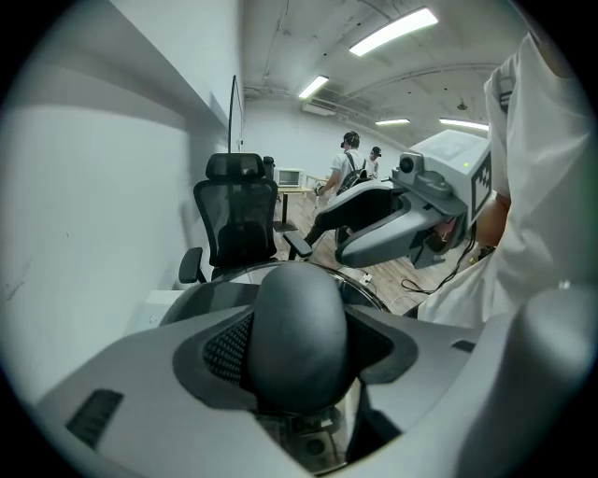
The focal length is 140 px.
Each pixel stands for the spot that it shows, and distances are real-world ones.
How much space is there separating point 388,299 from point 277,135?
472.0 cm

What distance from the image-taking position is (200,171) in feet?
3.234

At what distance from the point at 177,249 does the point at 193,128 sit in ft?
2.917

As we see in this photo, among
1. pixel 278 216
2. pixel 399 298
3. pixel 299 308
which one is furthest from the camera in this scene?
pixel 278 216

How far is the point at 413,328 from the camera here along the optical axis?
4.5 cm

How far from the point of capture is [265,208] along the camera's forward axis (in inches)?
35.76

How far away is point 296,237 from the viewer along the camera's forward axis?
2.625 ft

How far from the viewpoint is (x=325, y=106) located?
3196 millimetres

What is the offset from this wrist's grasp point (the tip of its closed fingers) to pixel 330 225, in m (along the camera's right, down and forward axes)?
(0.028, -0.067, 0.052)

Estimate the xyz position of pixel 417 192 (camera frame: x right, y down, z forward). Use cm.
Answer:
(12.0, -4.5, 11.5)

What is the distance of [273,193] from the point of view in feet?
2.948

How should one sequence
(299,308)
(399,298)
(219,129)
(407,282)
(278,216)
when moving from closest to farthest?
(299,308) < (219,129) < (399,298) < (407,282) < (278,216)

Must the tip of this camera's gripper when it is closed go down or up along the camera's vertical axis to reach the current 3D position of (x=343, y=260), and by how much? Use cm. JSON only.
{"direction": "up", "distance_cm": 3.5}

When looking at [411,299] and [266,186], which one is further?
[411,299]

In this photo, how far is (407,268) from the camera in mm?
1900

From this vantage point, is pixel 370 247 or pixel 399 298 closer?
pixel 370 247

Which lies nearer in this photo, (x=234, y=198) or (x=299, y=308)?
(x=299, y=308)

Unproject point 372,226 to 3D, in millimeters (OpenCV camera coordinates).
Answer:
(60, -8, 107)

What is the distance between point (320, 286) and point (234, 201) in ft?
2.802

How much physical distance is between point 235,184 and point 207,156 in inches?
31.04

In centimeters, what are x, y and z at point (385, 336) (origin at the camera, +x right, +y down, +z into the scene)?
(3.8, 4.4, 4.9)

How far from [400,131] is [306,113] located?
11.934 feet

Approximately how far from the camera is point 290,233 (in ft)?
2.730

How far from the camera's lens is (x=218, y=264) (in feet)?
2.746

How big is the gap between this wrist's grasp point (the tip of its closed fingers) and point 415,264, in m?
0.145

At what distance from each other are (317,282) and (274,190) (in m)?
0.885

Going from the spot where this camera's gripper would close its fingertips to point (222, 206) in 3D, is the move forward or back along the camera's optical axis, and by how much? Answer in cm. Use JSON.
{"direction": "forward", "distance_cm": 66.8}
